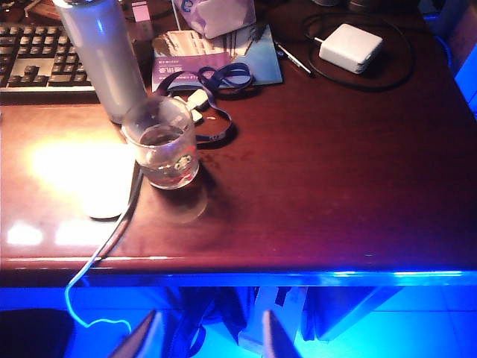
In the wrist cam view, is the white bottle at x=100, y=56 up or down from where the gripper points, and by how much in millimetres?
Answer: 12 millimetres up
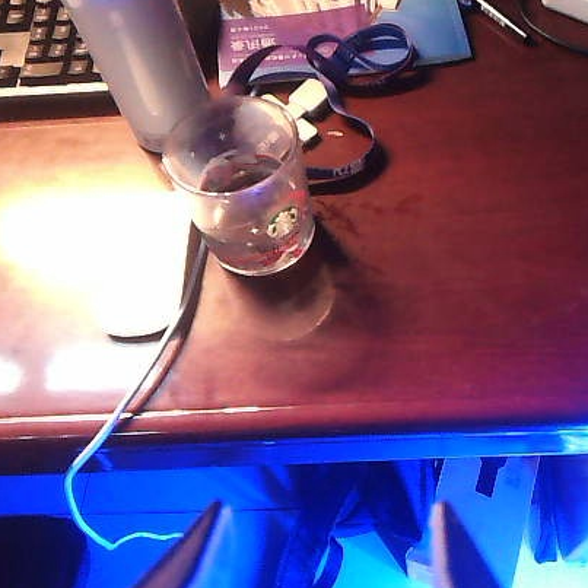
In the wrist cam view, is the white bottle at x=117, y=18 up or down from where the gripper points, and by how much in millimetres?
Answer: 4 millimetres up
